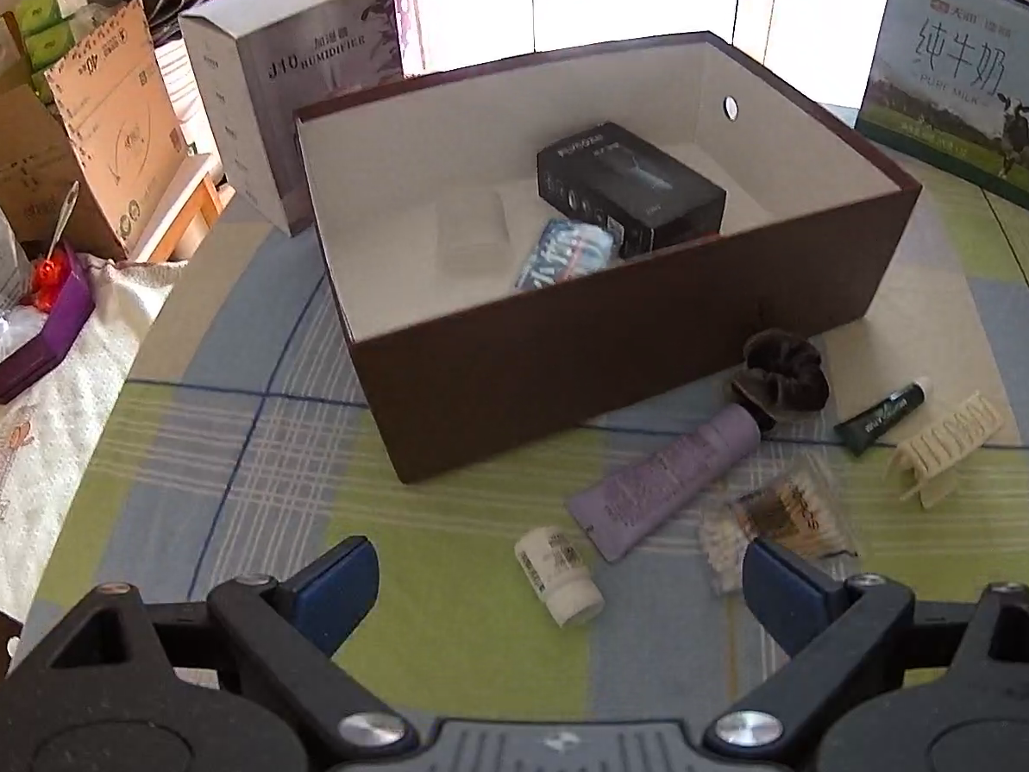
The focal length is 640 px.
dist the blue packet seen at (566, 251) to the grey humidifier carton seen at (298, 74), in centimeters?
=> 23.3 cm
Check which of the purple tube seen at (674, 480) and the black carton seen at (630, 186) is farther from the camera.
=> the black carton
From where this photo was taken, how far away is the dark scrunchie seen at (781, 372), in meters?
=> 0.364 m
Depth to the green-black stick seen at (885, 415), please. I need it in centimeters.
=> 36.3 cm
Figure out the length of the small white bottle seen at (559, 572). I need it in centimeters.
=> 5.1 cm
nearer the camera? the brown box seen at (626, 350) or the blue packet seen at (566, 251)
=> the brown box
